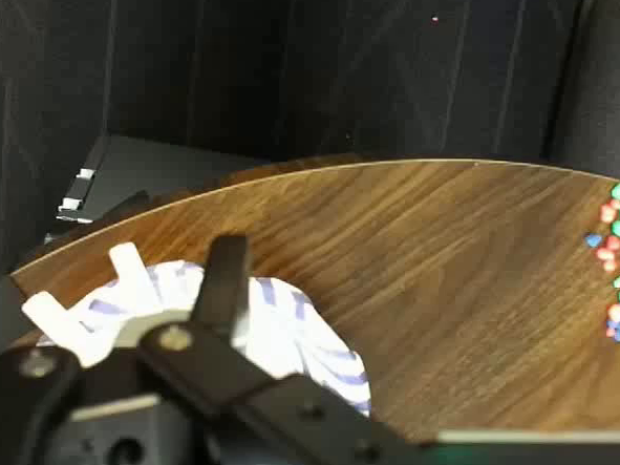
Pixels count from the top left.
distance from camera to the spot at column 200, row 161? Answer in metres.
1.209m
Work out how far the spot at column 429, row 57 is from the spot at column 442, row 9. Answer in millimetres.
78mm
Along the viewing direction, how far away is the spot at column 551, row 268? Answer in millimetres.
376mm
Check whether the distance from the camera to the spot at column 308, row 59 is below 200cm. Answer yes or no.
Yes
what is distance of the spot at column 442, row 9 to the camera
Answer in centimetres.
123.5cm
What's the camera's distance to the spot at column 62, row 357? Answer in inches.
4.4in
